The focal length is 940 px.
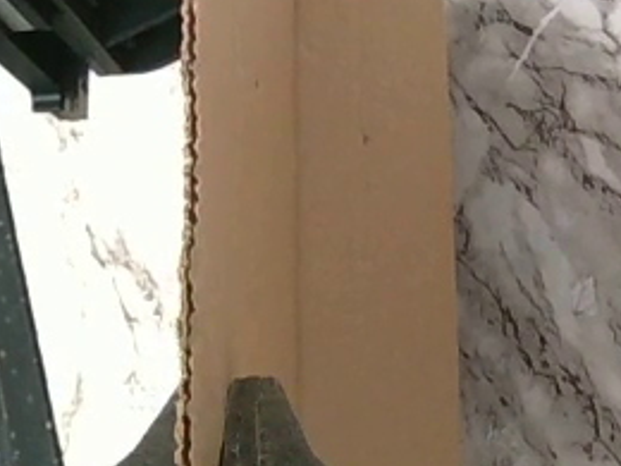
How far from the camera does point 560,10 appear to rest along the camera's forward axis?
28.1 cm

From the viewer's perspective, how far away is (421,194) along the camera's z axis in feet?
0.720

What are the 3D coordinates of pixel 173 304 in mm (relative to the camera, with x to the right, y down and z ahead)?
(-59, 31, 402)

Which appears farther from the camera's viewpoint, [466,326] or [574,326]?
[466,326]

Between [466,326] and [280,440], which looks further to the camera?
[466,326]

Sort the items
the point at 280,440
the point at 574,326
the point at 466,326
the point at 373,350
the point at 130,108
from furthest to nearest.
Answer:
the point at 130,108
the point at 466,326
the point at 574,326
the point at 373,350
the point at 280,440

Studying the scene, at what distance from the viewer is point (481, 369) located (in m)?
0.281

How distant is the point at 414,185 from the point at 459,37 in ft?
0.349

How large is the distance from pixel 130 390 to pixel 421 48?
247 millimetres

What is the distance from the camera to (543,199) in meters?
0.275

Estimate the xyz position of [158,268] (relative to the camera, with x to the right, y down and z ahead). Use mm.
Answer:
(-67, 16, 415)

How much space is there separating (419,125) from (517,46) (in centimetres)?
8.4

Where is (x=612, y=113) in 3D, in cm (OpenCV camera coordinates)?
(8.3, -3.3, 26.4)

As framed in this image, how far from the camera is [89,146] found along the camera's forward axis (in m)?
0.479

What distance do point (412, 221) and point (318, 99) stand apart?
0.035 meters

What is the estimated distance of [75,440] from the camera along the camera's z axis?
445 mm

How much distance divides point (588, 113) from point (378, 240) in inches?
3.53

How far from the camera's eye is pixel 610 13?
0.882ft

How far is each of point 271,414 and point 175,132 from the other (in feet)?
1.032

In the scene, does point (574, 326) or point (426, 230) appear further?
point (574, 326)

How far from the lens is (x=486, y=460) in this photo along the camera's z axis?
0.274m

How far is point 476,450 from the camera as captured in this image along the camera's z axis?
0.277m

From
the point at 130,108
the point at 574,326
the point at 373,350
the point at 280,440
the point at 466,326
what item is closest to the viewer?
the point at 280,440
